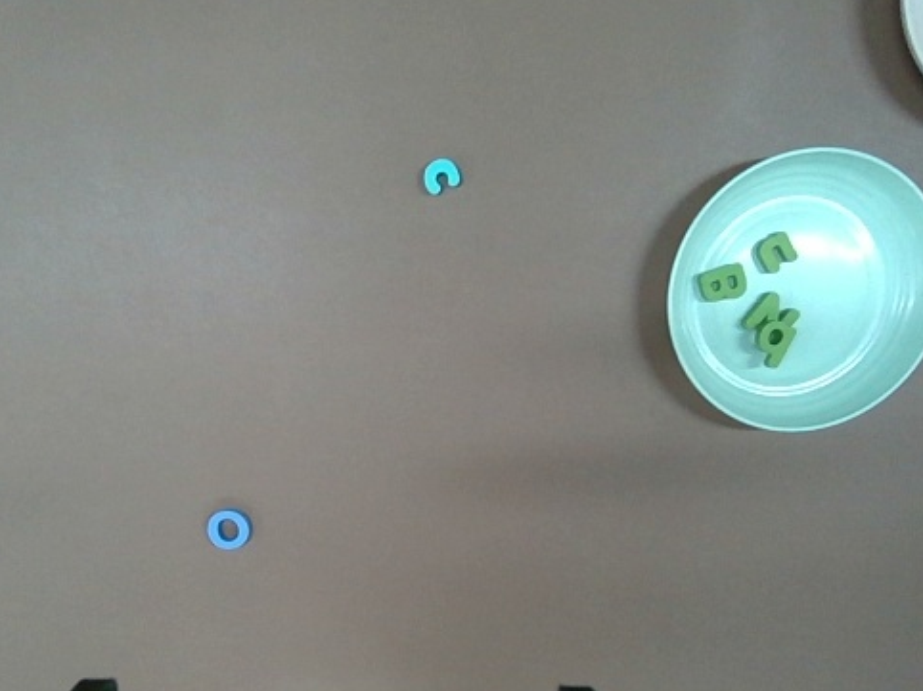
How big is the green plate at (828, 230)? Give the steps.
Actual size: about 19.7 cm
Opposite edges: (703, 394), (913, 184)
Size in the image = sqrt((913 - 703)^2 + (394 - 184)^2) = 297 px
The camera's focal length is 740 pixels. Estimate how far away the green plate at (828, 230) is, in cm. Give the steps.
Depth = focal length * actual size / size in the image = 740 * 19.7 / 297 = 49.1 cm
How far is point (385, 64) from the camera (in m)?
0.519
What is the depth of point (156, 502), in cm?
58.8
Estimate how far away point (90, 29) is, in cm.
51.7
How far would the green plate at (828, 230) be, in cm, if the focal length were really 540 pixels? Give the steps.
Depth = focal length * actual size / size in the image = 540 * 19.7 / 297 = 35.8 cm
